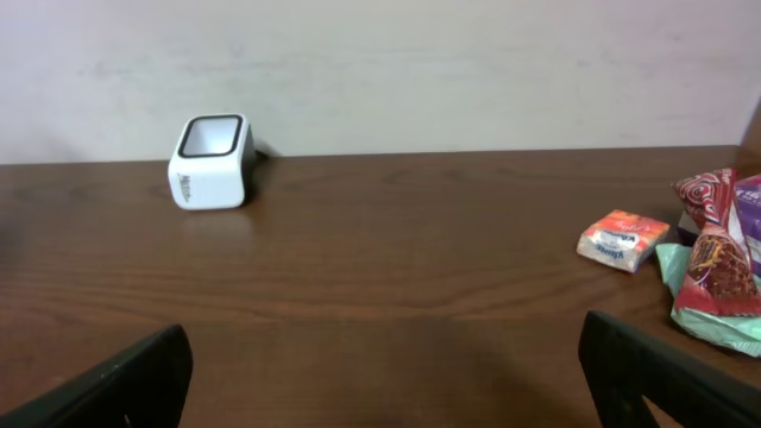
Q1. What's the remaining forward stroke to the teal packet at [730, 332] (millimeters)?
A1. Roughly 140 millimeters ahead of the tips.

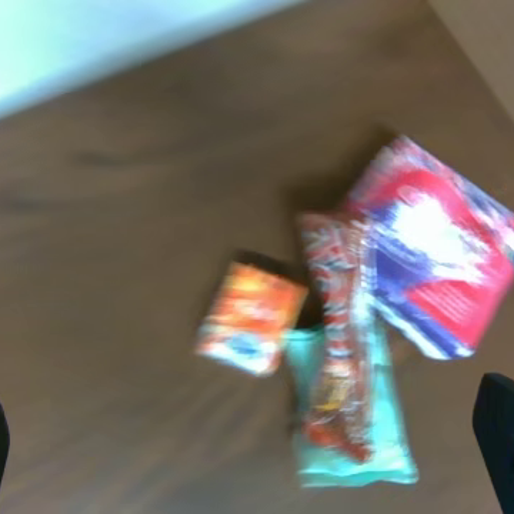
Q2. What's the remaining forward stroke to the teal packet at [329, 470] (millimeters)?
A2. Roughly 165 millimeters ahead of the tips.

